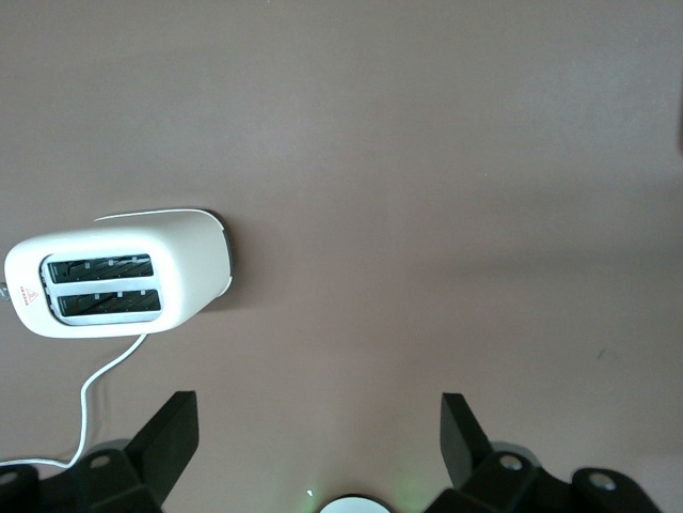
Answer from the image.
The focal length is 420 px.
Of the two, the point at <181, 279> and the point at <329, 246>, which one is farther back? point at <329, 246>
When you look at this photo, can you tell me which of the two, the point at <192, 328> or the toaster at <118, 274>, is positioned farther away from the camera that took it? point at <192, 328>
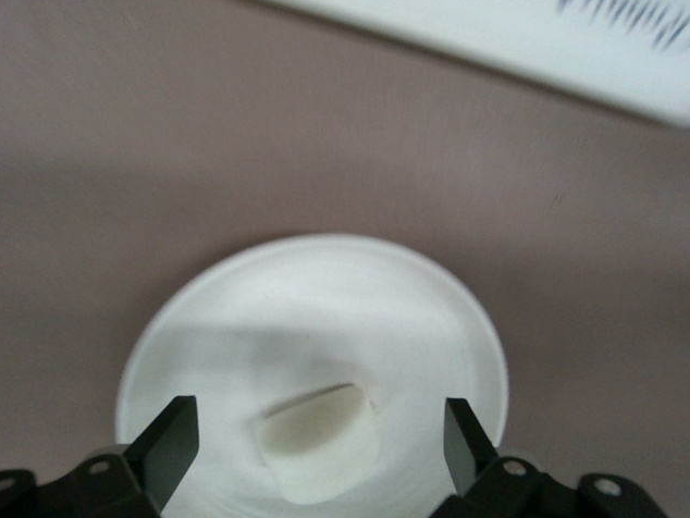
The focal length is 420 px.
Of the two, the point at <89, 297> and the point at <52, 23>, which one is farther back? point at <89, 297>
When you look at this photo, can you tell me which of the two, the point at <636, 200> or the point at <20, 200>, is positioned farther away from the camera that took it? point at <636, 200>
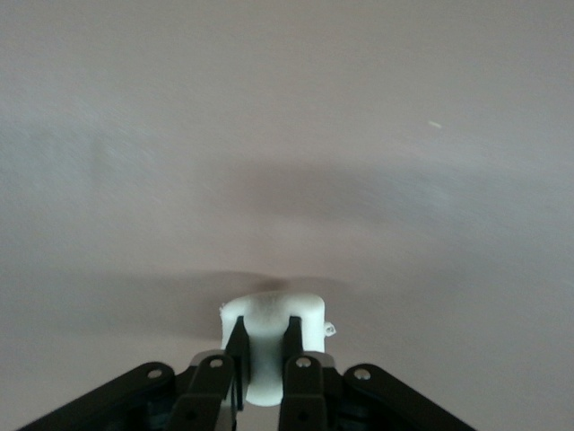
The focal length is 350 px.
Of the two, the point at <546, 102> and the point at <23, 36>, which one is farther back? point at <546, 102>
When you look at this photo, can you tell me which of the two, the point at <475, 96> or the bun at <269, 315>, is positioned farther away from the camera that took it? point at <475, 96>
